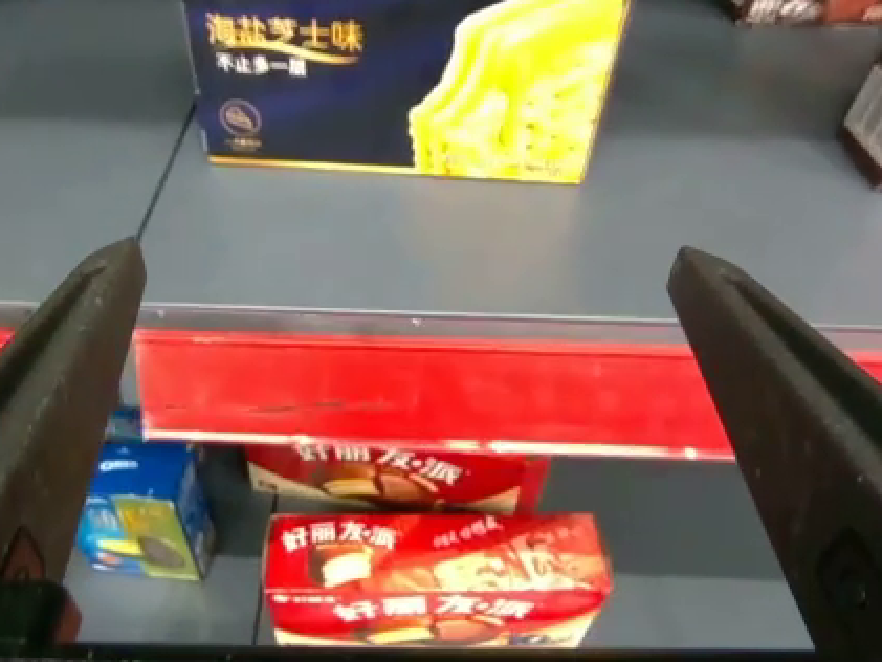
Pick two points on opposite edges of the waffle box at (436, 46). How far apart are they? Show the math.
Real size ≈ 16.5 cm
Opposite edges: (191, 46), (616, 46)
Size in pixels = 616 - 191 = 425 px
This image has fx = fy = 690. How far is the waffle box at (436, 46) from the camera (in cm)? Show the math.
Distance from the camera = focal length · real size / size in pixels = 690 · 16.5 / 425 = 26.8 cm
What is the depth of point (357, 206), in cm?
29.1
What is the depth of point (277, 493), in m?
0.64
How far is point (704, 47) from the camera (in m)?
0.40
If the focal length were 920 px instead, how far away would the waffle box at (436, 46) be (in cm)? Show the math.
Distance from the camera = focal length · real size / size in pixels = 920 · 16.5 / 425 = 35.7 cm
